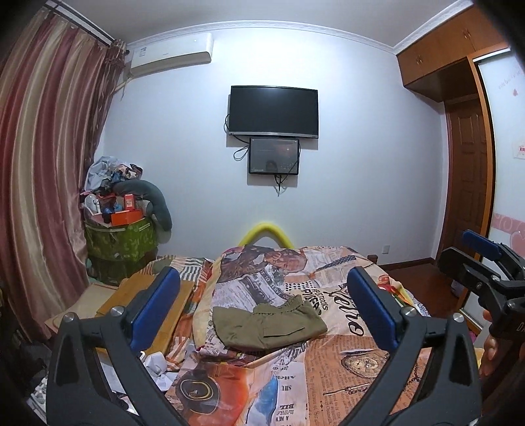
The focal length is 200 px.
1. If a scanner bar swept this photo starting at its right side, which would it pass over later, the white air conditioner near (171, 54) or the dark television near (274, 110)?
The white air conditioner
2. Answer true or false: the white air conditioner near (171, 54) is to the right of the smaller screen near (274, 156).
False
